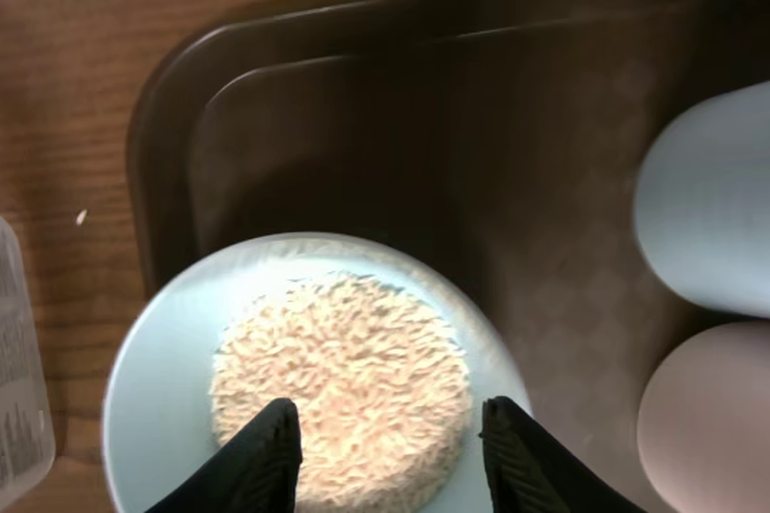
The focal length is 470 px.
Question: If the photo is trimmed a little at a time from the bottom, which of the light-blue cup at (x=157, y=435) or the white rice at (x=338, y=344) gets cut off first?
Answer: the light-blue cup

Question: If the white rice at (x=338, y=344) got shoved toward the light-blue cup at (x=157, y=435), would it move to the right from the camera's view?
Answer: no

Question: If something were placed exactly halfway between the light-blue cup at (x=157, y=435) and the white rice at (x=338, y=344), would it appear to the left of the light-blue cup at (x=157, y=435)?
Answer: no

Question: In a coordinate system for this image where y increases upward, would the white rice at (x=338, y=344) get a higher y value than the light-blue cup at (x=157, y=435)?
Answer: yes

